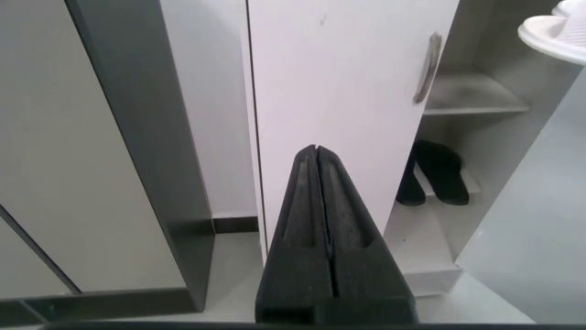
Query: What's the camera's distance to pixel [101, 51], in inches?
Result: 14.2 inches
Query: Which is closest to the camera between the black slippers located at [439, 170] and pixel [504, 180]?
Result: pixel [504, 180]
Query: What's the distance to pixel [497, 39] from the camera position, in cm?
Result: 61.1 centimetres
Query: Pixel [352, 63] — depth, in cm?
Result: 38.2 centimetres
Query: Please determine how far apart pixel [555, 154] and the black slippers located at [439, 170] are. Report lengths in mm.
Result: 227 millimetres
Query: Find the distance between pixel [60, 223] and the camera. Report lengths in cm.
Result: 54.0 centimetres
